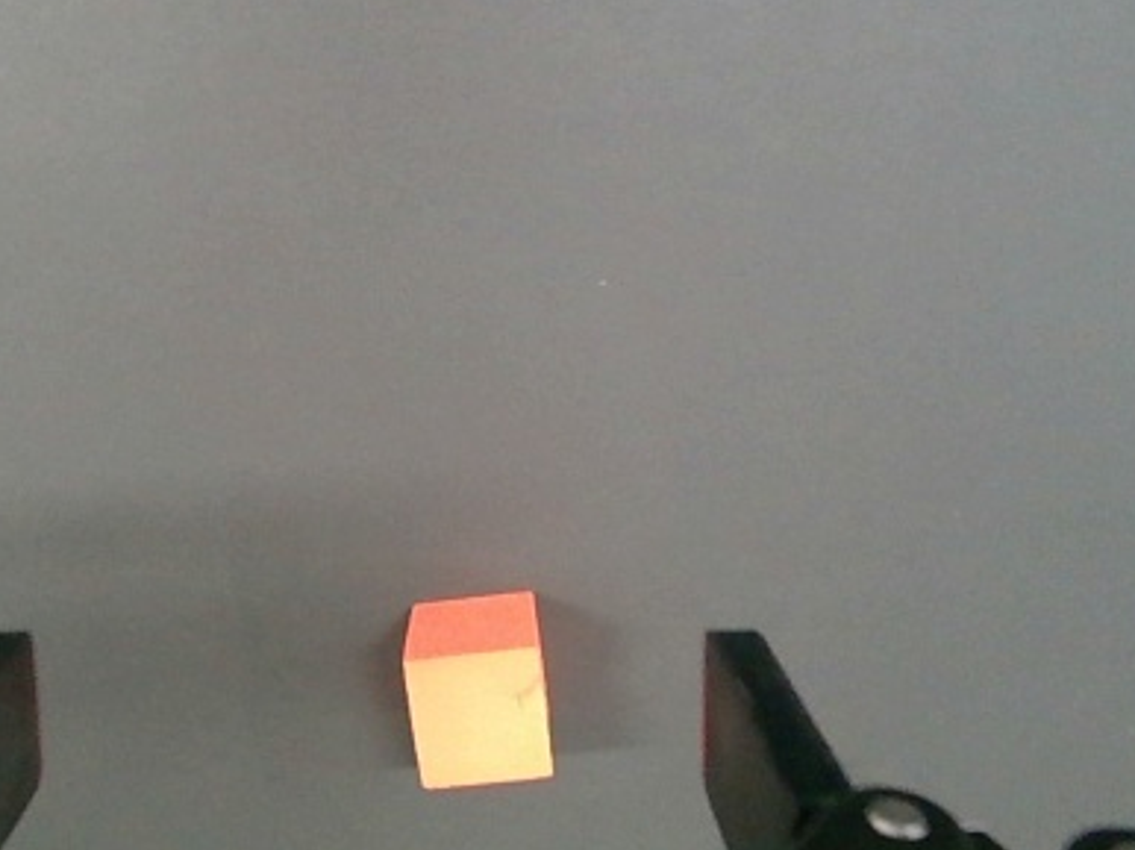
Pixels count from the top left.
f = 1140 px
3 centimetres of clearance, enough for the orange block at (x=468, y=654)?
no
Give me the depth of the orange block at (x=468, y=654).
approximately 50.9 centimetres
